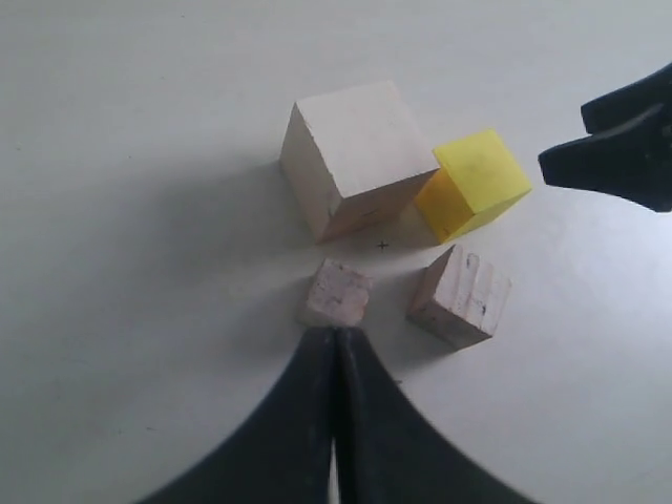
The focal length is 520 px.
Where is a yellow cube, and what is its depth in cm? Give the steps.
Position in the image: (479, 181)
Opposite edges: (420, 211), (510, 154)
Apparent size = √((510 - 420)² + (211 - 154)²) = 107 px
Real size ≈ 8.4 cm
Distance from the camera = focal length · real size / apparent size = 520 · 8.4 / 107 = 40.8 cm
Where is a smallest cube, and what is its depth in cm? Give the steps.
Position in the image: (337, 301)
Opposite edges: (310, 289), (364, 311)
Apparent size = √((364 - 310)² + (311 - 289)²) = 58 px
Real size ≈ 4.0 cm
Distance from the camera = focal length · real size / apparent size = 520 · 4.0 / 58 = 35.9 cm
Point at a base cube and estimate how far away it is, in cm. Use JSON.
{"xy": [458, 303], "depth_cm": 35.5}
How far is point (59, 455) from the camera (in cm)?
30.9
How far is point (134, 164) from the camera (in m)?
0.40
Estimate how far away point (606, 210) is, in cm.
48.7
